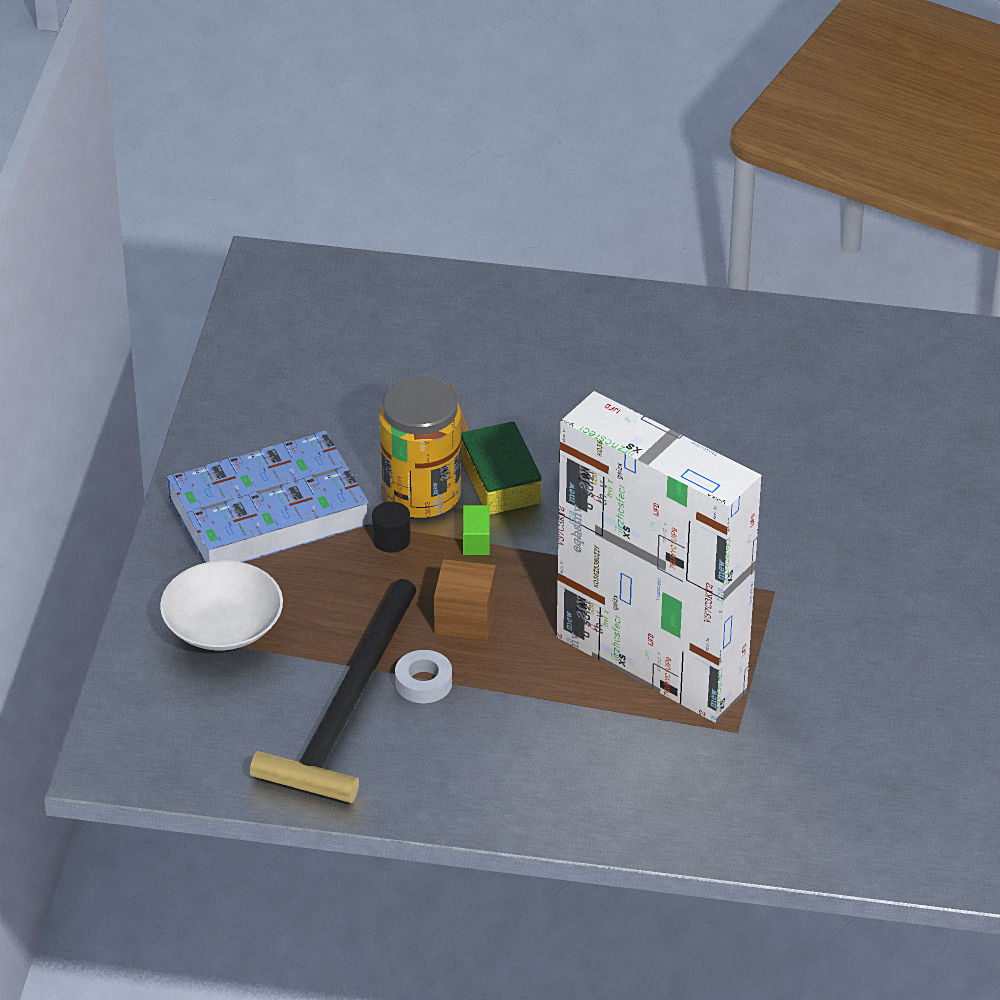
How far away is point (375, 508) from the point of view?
4156mm

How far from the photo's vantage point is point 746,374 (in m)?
4.376

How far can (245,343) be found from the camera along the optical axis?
14.481 feet

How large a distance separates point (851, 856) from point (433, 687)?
0.478m

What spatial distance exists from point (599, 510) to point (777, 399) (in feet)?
1.694

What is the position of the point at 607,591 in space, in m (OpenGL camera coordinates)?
(0.112, -0.096, -3.962)

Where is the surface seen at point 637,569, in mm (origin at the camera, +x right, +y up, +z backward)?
(142, -72, -3909)

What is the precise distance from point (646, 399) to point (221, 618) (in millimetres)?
589

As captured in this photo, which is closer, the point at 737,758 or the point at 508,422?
the point at 737,758

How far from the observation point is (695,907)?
4.627 meters

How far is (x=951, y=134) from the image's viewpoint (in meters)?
4.992

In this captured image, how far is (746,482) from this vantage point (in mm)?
3782

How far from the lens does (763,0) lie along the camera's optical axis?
598.6cm

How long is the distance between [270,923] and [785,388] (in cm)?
91.8

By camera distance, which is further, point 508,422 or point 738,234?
point 738,234

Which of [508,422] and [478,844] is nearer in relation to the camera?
[478,844]

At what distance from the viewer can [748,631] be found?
3.939 metres
